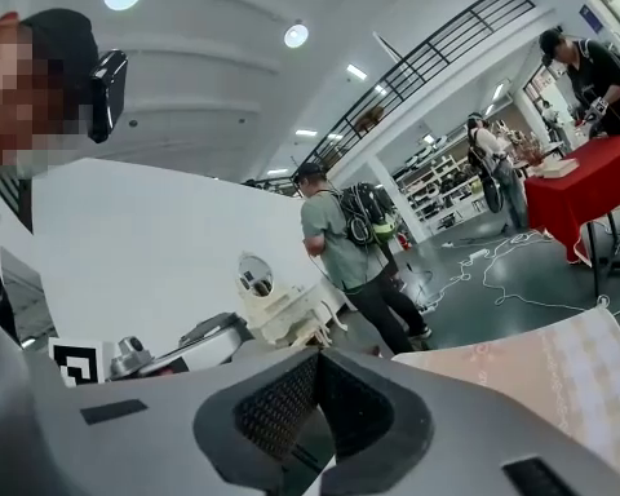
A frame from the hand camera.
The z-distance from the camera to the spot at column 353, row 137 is 4484 millimetres.
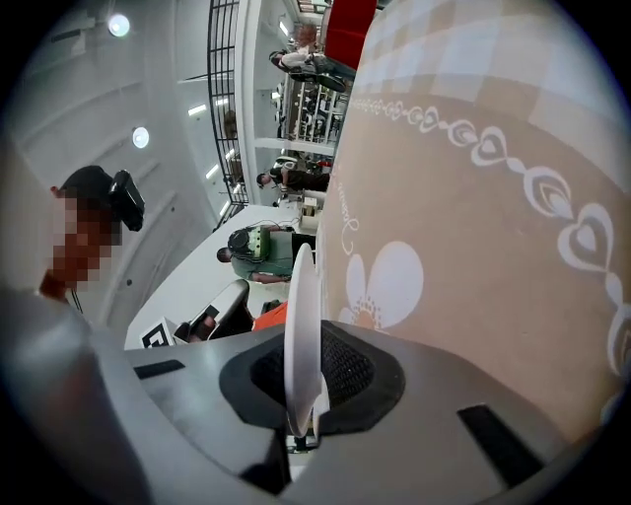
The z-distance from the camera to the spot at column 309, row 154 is 4178 millimetres.
